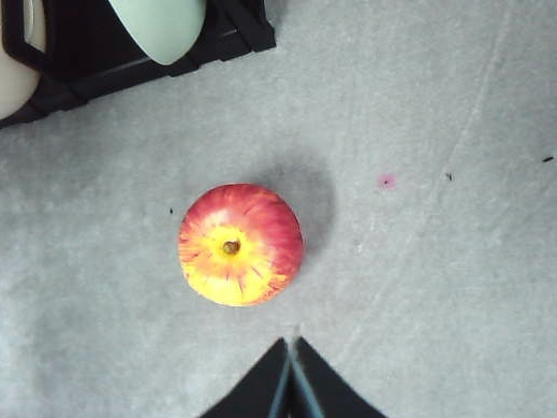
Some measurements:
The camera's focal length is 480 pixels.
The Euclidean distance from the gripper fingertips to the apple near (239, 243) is 5.8 in.
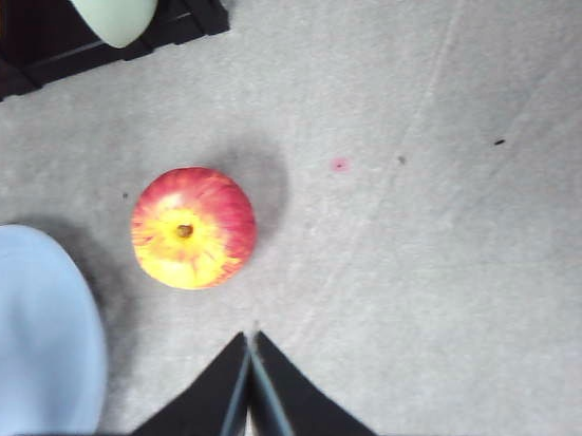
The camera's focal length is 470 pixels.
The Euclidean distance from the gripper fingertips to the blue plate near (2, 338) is 13.0 in.
